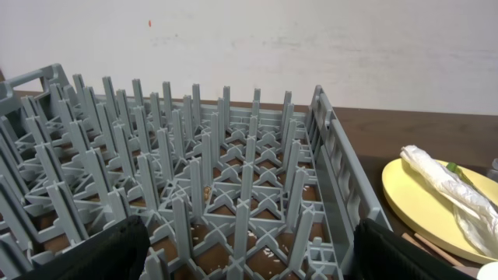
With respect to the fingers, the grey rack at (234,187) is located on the left.
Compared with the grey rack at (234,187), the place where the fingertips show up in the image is lower.
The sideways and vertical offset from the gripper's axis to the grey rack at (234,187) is 2.2 centimeters to the left and 13.2 centimeters down.
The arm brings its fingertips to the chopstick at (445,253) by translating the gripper 21.4 centimeters to the right, 16.1 centimeters down and 12.2 centimeters forward.
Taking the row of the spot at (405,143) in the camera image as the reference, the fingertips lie below it.
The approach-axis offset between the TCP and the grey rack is 20.4 centimeters.
